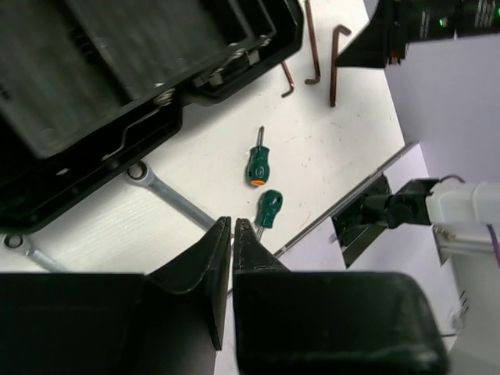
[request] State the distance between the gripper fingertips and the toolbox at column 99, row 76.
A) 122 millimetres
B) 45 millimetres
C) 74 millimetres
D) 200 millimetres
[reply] A
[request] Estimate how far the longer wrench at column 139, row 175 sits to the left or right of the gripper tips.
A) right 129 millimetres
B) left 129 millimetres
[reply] B
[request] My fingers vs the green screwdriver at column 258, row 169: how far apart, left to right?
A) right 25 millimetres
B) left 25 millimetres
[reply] A
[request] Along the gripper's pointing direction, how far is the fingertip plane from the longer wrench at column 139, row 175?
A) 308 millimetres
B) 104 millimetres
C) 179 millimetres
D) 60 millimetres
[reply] C
